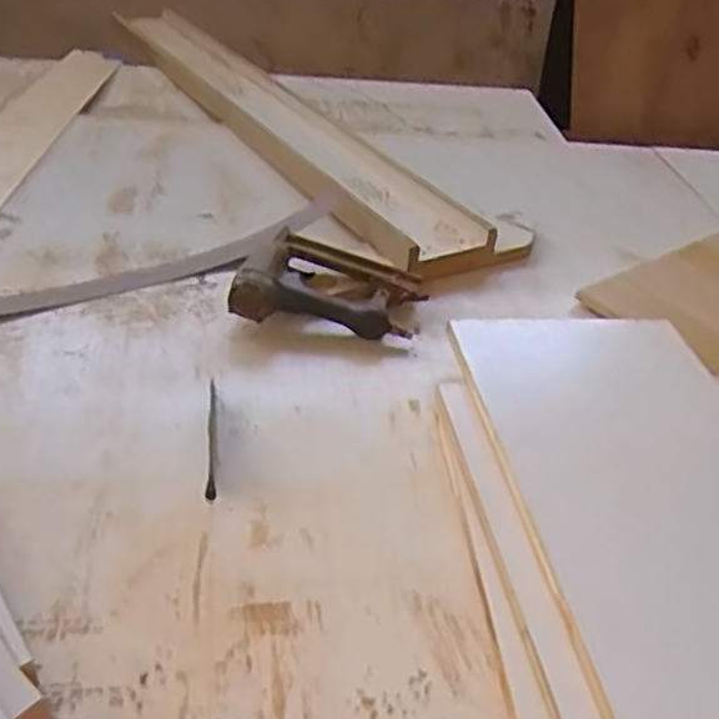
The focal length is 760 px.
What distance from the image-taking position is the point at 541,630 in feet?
2.046

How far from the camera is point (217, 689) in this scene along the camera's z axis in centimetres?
58.6

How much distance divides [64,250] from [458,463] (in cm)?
61.1

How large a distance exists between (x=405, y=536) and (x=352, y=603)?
3.41 inches

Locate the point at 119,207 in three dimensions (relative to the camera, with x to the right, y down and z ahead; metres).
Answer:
(-0.359, -0.227, 1.129)

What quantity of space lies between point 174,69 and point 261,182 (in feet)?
2.193

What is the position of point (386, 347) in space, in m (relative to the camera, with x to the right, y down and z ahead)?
(0.034, -0.015, 0.955)

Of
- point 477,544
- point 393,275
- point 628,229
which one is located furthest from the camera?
point 628,229

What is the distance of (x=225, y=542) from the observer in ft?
2.278

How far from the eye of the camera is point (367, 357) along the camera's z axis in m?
0.937

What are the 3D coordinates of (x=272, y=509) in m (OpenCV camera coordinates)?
(-0.083, 0.144, 0.726)

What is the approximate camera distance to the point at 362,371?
0.914m

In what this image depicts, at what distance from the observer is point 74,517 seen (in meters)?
0.697

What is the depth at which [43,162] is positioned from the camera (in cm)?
120.7

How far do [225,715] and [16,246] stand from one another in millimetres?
711

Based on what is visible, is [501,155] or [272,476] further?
[501,155]

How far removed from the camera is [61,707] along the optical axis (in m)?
0.562

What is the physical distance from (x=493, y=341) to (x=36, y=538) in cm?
52.1

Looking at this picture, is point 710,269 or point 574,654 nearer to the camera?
point 574,654

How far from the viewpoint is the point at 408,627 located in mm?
650

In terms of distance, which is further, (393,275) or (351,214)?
(351,214)

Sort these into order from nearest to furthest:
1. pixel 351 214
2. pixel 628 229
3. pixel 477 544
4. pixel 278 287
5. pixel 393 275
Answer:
pixel 477 544, pixel 278 287, pixel 393 275, pixel 351 214, pixel 628 229

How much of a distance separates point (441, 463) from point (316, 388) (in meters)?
0.181
